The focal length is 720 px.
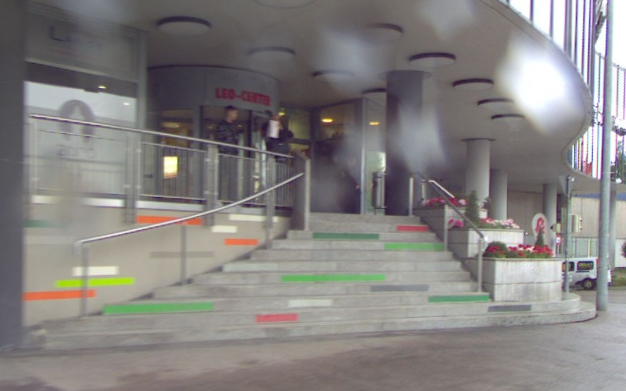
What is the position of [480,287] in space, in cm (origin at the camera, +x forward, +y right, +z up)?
(1313, 298, -159)

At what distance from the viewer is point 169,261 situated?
10638 mm

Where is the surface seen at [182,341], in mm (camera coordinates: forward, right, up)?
(9249, -1720, -1848)

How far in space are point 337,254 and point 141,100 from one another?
19.5 feet

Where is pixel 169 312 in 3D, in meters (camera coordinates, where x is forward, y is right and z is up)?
(9.75, -1.98, -1.55)

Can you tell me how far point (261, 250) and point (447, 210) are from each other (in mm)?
4121

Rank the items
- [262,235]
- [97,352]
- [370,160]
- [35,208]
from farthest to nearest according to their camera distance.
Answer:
[370,160] → [262,235] → [35,208] → [97,352]

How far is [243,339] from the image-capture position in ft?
31.5

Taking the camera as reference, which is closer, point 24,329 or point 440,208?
point 24,329

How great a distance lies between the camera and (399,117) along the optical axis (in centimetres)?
1608

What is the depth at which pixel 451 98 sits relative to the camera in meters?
19.4

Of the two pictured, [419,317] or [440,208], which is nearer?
[419,317]

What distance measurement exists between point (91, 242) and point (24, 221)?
110 cm

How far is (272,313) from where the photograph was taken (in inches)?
408

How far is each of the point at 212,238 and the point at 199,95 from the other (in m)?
4.81

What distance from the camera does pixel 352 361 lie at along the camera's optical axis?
8.41 metres

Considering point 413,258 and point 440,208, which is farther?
point 440,208

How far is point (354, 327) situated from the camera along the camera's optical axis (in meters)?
10.7

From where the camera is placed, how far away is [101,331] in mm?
8920

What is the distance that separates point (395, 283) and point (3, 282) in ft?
21.2

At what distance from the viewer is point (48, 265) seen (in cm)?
906

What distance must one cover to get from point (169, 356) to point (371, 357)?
7.99ft

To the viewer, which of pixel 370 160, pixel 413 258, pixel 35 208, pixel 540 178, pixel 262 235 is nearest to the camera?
pixel 35 208
